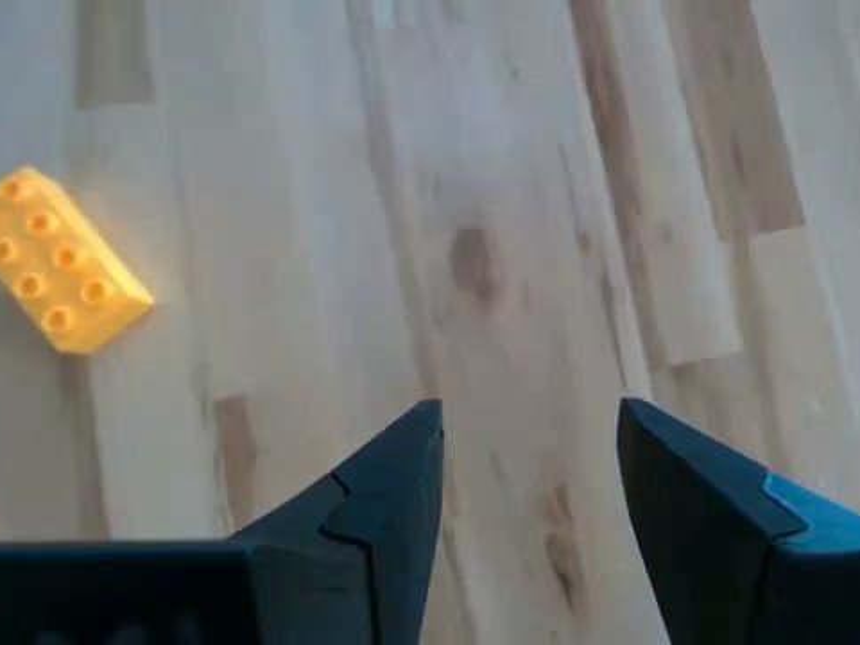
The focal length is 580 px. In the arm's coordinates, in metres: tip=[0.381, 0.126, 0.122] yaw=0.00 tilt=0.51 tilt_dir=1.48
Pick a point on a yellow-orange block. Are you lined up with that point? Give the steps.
Yellow-orange block: at (43, 249)
Going straight down, the gripper lands at: (490, 416)
Gap right in the image ≈ -0.164 m
Gap up in the image ≈ 0.058 m
Image right, in the arm's axes = (cos(yaw), sin(yaw)) = (cos(0.00), sin(0.00)) = (1.000, 0.000)
Image up, in the arm's axes = (-sin(yaw), cos(yaw)) = (0.000, 1.000)
Move = gap right * image right + gap up * image up = -0.164 * (1.000, 0.000) + 0.058 * (0.000, 1.000) = (-0.164, 0.058) m
New position = tip + move = (0.381, 0.126) + (-0.164, 0.058) = (0.217, 0.184) m
Length of the move = sqrt((-0.164)^2 + 0.058^2) = 0.174 m
Lined up (within 0.02 m)? 0.174 >= 0.02, so no
